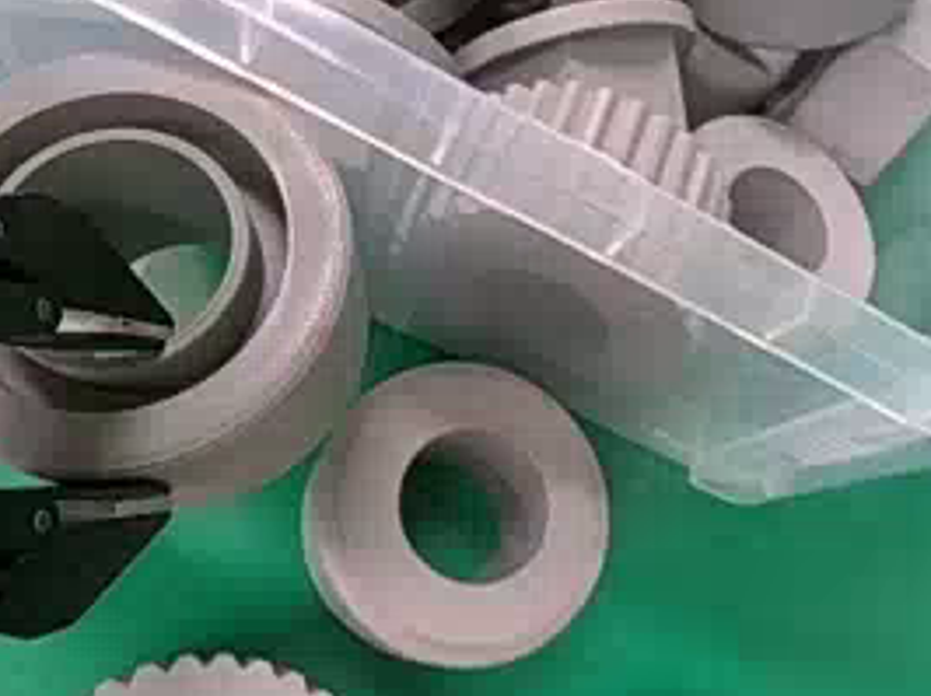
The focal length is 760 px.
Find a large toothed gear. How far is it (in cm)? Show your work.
Location: (603, 120)
Edges: (541, 85), (722, 184)
Size in the image = √((722 - 541)² + (184 - 85)²) = 206 px
Actual size ≈ 6.4 cm
Depth = focal length × actual size / size in the image = 760 × 6.4 / 206 = 23.6 cm
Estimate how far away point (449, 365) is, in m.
0.25
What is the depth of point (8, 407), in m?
0.14
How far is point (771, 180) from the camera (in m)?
0.32
